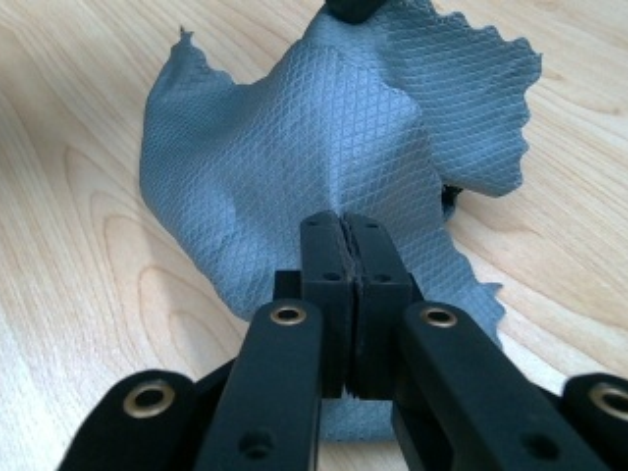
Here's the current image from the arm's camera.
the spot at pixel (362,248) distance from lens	86 mm
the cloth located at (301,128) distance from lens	105 mm
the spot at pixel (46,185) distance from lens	174 mm
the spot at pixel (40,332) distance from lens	140 mm
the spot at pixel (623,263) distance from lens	164 mm
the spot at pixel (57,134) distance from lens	190 mm
